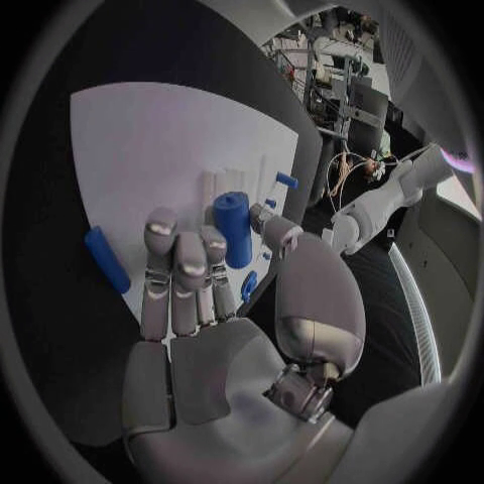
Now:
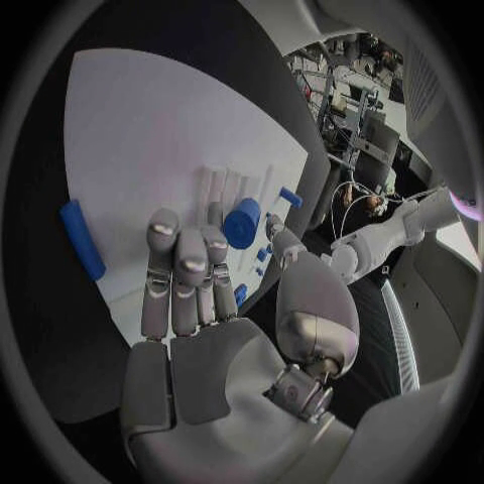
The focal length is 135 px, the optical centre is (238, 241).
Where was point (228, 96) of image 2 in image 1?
[217, 102]
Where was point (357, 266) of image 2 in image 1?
[359, 235]
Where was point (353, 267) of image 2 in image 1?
[355, 237]
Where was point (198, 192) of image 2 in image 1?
[202, 195]
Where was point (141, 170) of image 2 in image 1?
[150, 188]
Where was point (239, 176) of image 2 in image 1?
[237, 172]
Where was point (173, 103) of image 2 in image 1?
[170, 121]
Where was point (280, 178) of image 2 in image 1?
[275, 165]
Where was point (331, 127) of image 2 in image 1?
[319, 100]
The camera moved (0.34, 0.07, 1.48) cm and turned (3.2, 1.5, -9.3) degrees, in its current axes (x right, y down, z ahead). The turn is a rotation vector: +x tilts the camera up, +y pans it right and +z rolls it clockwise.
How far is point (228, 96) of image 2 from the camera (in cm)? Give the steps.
Match in image 1: (217, 102)
Lens distortion: too large to triangulate
Depth by eye ≈ 10.0 cm
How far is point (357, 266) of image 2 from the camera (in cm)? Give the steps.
Match in image 1: (359, 235)
Lens distortion: too large to triangulate
Depth by eye ≈ 27.6 cm
